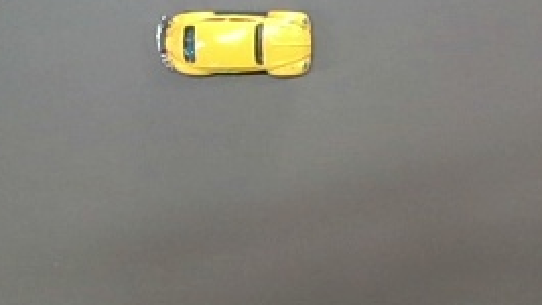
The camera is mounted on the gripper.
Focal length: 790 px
The span of the yellow beetle car from edge to edge is 0.044 meters.
The camera sees the yellow beetle car at a depth of 0.567 meters.
At its longest, the yellow beetle car measures roughly 0.116 meters.
